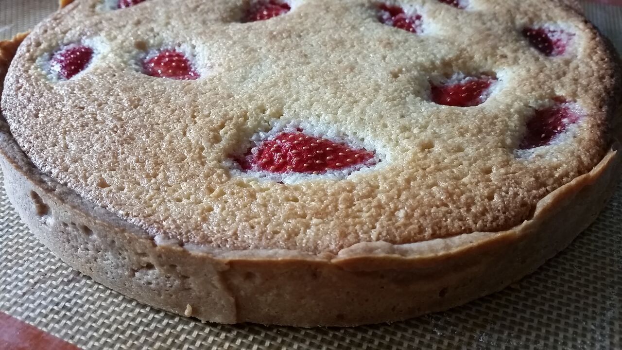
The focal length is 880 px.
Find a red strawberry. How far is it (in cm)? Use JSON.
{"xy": [303, 154], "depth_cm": 23.5}
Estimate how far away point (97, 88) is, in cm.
26.1
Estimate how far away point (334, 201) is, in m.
0.222
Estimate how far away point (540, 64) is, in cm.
26.8
